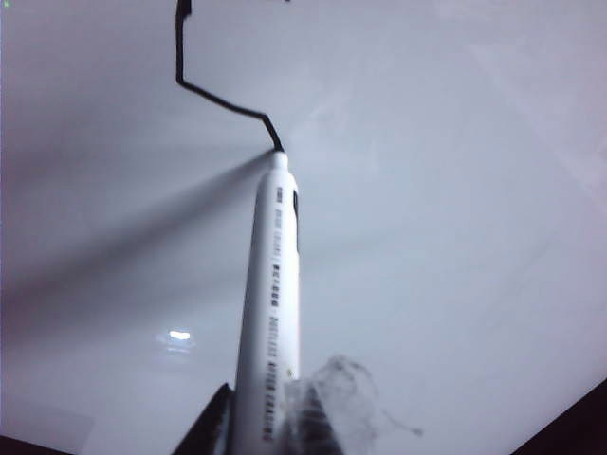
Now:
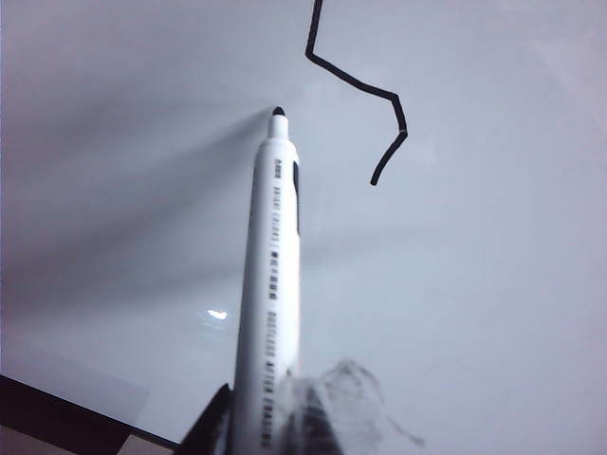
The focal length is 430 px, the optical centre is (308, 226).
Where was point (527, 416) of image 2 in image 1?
[448, 404]
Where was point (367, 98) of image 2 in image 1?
[242, 119]
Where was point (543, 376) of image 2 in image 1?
[453, 365]
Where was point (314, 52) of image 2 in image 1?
[184, 77]
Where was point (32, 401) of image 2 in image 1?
out of view
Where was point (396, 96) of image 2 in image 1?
[266, 114]
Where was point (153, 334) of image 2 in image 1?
[82, 361]
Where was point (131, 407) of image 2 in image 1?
[74, 437]
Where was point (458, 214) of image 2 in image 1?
[345, 220]
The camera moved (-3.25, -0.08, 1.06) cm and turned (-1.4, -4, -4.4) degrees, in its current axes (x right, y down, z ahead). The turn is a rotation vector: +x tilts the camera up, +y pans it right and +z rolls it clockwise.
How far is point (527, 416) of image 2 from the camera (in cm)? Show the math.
In image 1: (448, 404)
Lens distortion: small
Corrected for the turn = (448, 404) rotated by (1.4, 4, 4.4) degrees = (466, 407)
Shift in x = 466 - 527 = -61 px
Pixels from centre = 466 - 308 = 158 px
Depth = (focal length * move right - pixels from centre * move ahead) / shift = (430 * (-3.25) - 158 * 1.06) / (-61) = (-1397.5 - 167.48) / (-61) = -1564.98 / (-61) = 25.7 cm
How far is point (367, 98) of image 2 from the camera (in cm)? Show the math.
In image 1: (242, 119)
Lens distortion: small
Corrected for the turn = (242, 119) rotated by (1.4, 4, 4.4) degrees = (281, 105)
Shift in x = 281 - 367 = -86 px
Pixels from centre = 281 - 308 = -27 px
Depth = (focal length * move right - pixels from centre * move ahead) / shift = (430 * (-3.25) - (-27) * 1.06) / (-86) = (-1397.5 - (-28.62)) / (-86) = -1368.88 / (-86) = 15.9 cm
